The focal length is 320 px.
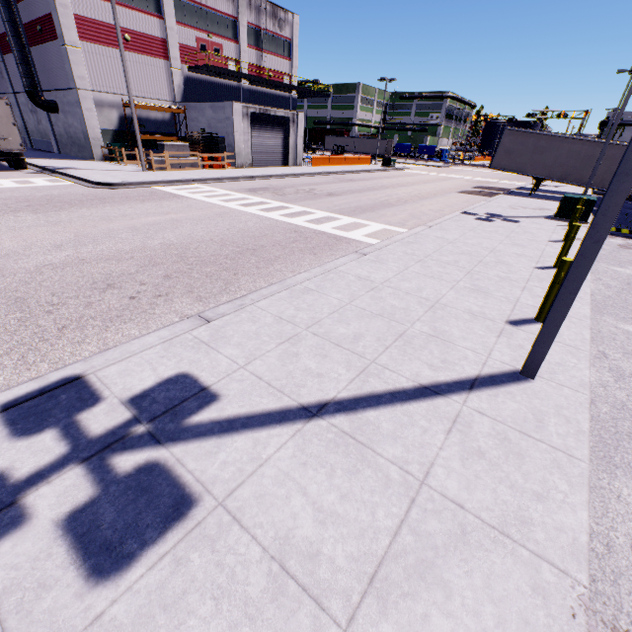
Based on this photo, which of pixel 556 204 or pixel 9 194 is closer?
pixel 9 194

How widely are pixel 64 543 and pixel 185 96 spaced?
3710 cm

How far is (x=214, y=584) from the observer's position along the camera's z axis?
7.11 ft

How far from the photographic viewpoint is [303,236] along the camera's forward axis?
35.9 feet

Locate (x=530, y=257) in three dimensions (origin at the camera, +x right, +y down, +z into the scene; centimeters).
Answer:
(644, -176, 948)

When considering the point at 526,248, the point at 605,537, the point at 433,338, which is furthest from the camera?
the point at 526,248

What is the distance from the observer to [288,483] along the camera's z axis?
2830 millimetres

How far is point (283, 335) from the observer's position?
4.94 metres

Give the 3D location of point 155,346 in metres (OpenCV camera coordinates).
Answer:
(-2.28, 0.43, 4.49)

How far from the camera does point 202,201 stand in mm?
15211

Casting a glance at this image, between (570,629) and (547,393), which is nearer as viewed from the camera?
(570,629)

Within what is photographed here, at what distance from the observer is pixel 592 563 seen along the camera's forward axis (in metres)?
2.55

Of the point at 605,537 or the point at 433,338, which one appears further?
the point at 433,338

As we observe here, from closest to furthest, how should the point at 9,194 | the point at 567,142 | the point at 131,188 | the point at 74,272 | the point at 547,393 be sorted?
the point at 547,393
the point at 74,272
the point at 9,194
the point at 131,188
the point at 567,142

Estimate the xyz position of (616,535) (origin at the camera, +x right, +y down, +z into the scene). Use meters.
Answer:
(2.61, 1.91, 2.75)

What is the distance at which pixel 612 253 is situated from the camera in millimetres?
11008

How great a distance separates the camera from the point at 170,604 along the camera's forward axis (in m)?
2.06

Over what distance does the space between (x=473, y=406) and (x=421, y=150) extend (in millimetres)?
80963

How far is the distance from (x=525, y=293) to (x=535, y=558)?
19.4 feet

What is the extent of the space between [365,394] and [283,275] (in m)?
4.59

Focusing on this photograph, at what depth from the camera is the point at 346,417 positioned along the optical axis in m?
3.55

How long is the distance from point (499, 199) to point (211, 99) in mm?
29044

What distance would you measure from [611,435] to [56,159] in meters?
35.6
